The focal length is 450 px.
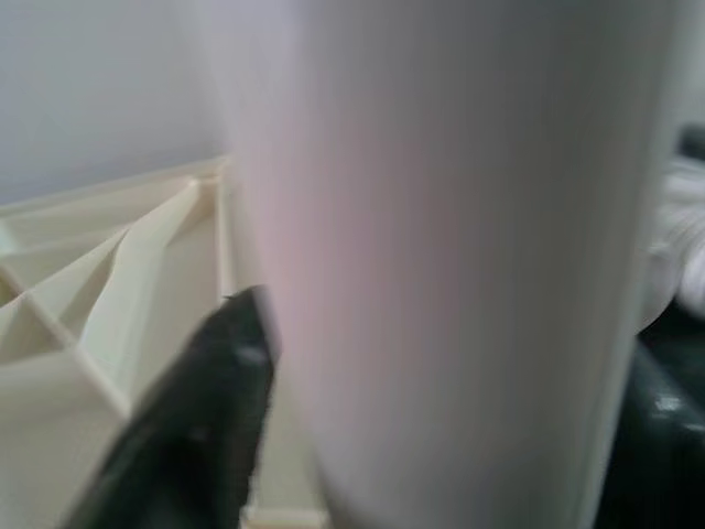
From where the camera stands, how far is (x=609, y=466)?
0.198 feet

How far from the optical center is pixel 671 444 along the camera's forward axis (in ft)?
0.184

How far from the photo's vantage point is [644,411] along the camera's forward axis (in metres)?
0.059

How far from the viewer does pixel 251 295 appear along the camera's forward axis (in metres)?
0.081

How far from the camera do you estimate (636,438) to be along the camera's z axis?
59 millimetres

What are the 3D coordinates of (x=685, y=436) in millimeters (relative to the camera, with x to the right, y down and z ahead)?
(41, 22, 56)

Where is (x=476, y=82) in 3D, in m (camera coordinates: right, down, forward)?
(0.016, -0.023, 0.057)

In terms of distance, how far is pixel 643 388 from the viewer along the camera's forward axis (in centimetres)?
6.1

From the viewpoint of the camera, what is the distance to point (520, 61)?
0.058 meters

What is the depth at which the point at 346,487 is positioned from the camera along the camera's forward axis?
0.214 feet

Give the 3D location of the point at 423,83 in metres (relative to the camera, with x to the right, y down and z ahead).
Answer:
(0.009, -0.023, 0.059)

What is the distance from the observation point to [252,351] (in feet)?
0.229
